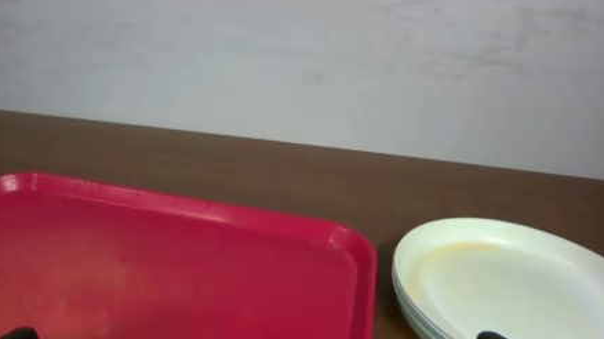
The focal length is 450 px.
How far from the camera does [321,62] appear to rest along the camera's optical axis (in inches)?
23.34

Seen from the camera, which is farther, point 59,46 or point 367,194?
point 59,46

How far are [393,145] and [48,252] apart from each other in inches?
17.45

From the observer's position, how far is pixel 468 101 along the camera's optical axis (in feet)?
1.940

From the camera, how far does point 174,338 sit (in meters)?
0.304

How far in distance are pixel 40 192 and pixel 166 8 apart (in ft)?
0.950

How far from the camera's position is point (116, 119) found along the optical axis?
662 mm

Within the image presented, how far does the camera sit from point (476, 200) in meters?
0.529

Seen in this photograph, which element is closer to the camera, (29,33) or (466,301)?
(466,301)

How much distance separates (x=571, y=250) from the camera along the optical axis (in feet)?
1.331

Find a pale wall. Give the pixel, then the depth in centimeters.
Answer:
[258, 37], 58.9 centimeters

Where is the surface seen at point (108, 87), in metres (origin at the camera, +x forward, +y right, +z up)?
(0.643, -0.288, 0.122)

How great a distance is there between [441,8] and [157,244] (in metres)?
0.421

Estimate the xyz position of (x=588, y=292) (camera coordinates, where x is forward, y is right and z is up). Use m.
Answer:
(0.382, 0.230, -0.101)

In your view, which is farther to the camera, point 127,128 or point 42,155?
point 127,128

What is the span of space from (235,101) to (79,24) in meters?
0.247

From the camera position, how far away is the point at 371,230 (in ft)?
1.489

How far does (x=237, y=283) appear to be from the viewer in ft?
1.189
